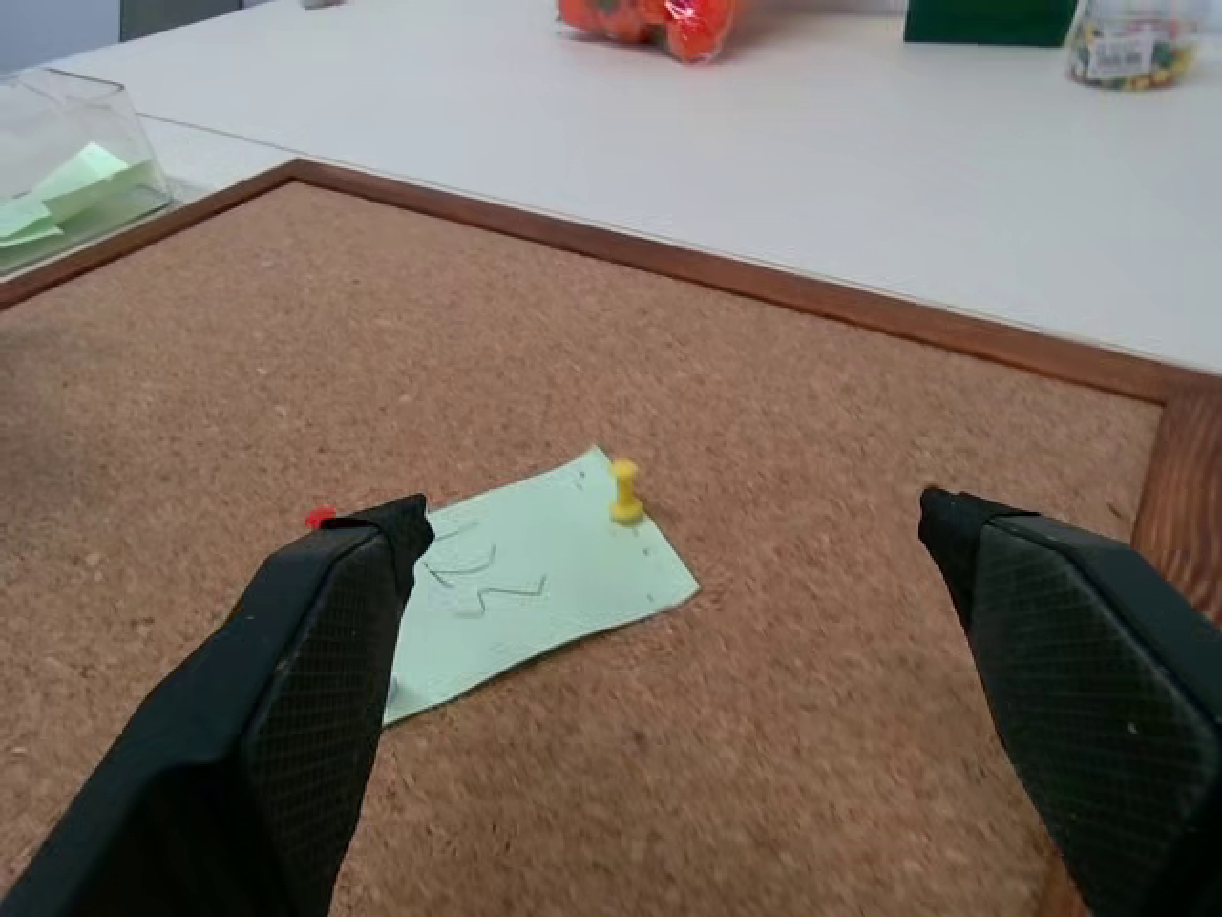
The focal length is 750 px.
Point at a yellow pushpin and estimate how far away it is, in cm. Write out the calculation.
Pixel: (629, 490)
Edges: (627, 459), (627, 524)
Apparent size = 524 - 459 = 65 px
True size ≈ 1.5 cm
Depth = focal length × true size / apparent size = 750 × 1.5 / 65 = 17.3 cm
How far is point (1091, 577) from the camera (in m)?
0.070
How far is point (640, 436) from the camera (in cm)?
19.6
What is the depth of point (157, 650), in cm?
15.6
